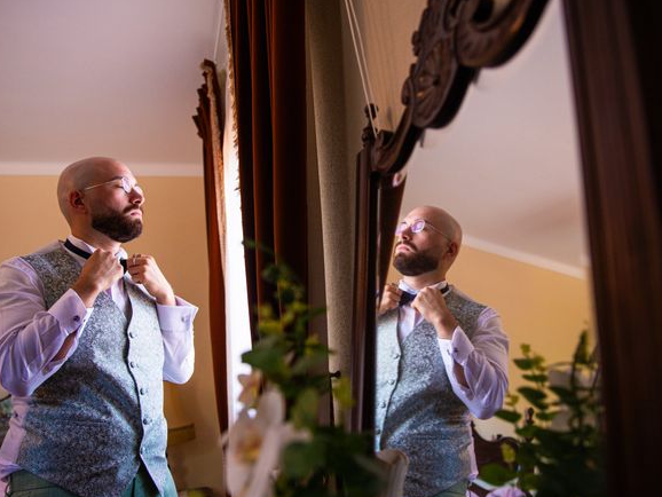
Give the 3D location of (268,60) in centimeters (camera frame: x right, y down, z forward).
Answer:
(-14, -43, 163)

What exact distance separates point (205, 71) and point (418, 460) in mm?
2931

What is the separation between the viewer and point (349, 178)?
150 cm

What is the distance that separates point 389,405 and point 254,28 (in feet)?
3.57

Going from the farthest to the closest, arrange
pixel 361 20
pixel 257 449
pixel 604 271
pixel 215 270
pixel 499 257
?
pixel 215 270, pixel 361 20, pixel 499 257, pixel 257 449, pixel 604 271

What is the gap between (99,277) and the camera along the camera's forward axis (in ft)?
5.39

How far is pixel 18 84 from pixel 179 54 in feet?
2.71

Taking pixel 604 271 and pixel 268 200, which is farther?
pixel 268 200

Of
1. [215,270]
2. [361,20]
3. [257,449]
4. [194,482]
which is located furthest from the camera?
[194,482]

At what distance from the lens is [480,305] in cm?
73

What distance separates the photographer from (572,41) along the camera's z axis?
1.70 feet

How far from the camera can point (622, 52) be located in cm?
47

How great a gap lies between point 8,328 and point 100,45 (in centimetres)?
215

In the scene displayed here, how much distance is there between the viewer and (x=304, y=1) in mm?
1475

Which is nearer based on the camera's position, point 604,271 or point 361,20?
point 604,271

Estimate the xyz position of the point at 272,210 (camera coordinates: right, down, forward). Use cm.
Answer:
(-12, -8, 152)

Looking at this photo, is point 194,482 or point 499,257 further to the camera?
point 194,482

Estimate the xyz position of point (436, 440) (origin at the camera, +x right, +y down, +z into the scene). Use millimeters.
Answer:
(121, 219, 817)

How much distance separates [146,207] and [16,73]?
1.23 meters

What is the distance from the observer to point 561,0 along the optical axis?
0.53 m

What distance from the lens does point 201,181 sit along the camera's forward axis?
15.5ft

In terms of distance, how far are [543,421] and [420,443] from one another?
0.30 meters

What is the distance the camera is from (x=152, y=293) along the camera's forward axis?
186 cm
